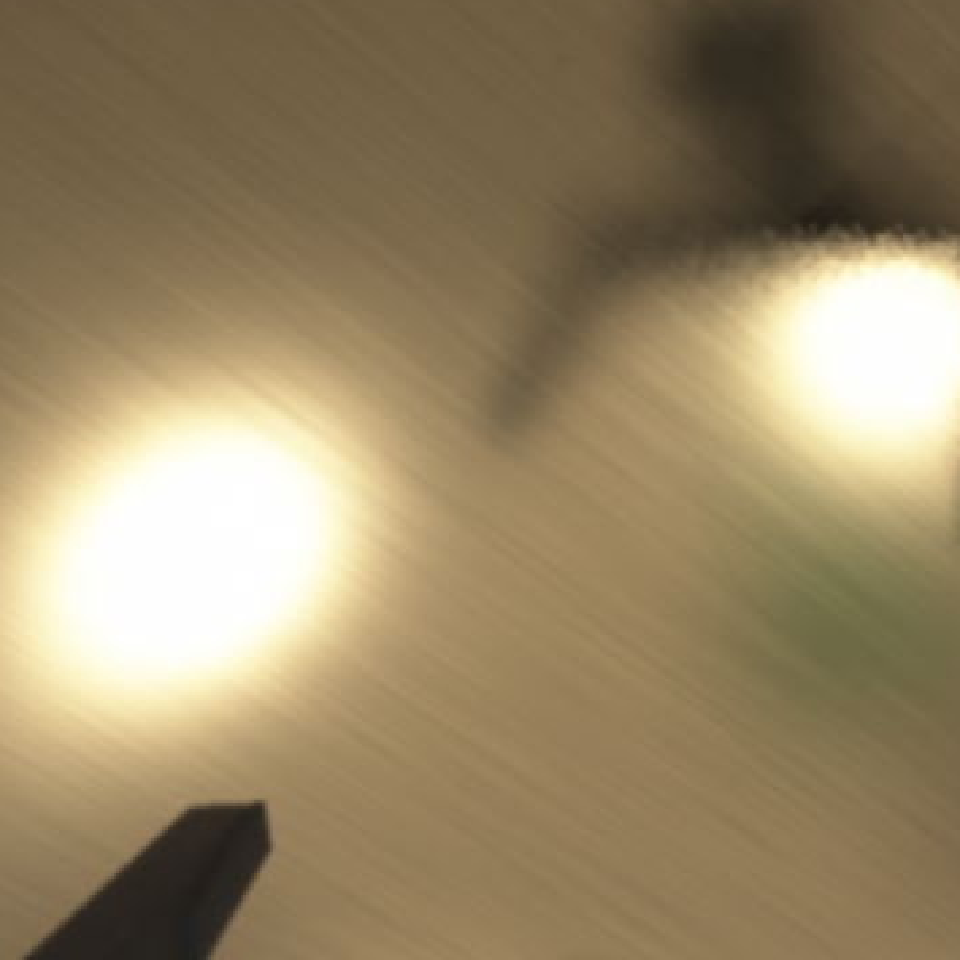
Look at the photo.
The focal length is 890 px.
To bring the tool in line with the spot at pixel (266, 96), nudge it left.
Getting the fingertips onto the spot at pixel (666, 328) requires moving 0.2 cm left, 5.4 cm up and 5.6 cm forward.
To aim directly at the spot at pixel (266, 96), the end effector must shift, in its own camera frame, up.
